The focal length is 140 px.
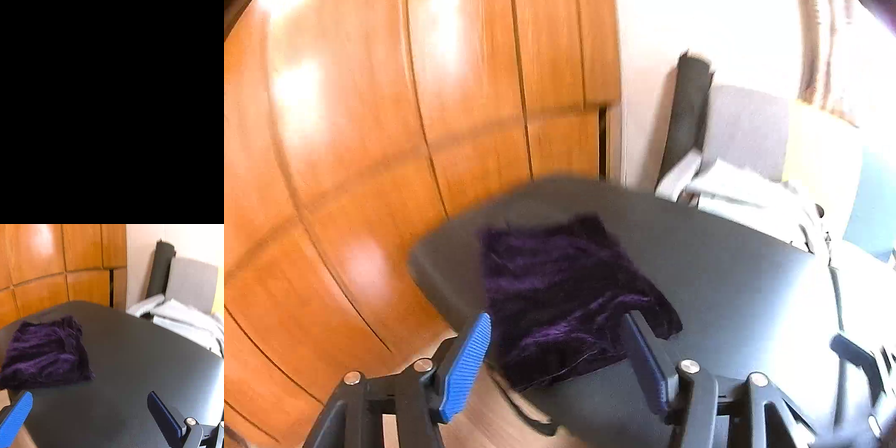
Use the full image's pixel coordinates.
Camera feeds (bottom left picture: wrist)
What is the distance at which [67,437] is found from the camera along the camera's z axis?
16.2 cm

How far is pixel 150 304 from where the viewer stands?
2.435 ft

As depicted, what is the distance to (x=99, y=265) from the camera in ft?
3.051

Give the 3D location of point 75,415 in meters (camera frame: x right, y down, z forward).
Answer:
(-0.057, 0.132, 0.199)

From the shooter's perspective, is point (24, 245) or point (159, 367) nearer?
point (159, 367)

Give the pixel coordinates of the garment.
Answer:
(45, 354)

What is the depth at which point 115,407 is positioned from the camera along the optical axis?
215 mm

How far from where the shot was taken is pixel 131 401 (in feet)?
0.743

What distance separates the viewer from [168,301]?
795mm

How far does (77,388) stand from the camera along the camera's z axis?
248 millimetres

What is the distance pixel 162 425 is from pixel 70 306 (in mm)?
641

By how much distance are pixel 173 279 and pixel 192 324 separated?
48.6cm

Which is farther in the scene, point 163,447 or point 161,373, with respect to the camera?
point 161,373

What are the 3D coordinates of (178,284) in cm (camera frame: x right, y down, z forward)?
(50.8, -38.8, 90.9)

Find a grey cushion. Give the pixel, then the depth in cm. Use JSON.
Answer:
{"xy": [193, 283], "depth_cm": 81.4}

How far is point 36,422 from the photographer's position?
0.576 feet

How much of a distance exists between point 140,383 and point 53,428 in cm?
18.3

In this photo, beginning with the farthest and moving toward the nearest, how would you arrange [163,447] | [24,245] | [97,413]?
[24,245] → [97,413] → [163,447]

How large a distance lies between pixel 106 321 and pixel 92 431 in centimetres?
37.1
